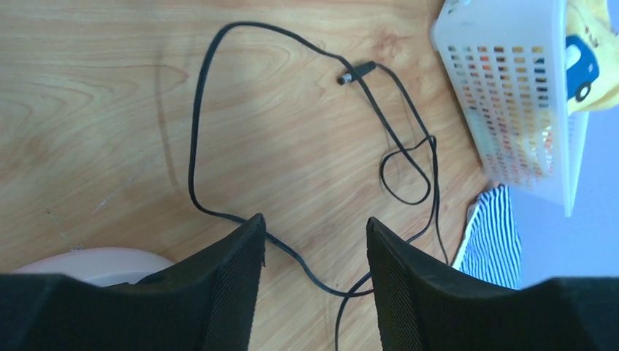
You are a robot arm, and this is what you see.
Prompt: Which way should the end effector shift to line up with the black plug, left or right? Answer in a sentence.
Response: I'm going with right.

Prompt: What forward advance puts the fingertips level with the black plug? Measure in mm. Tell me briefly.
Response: 120 mm along the approach axis.

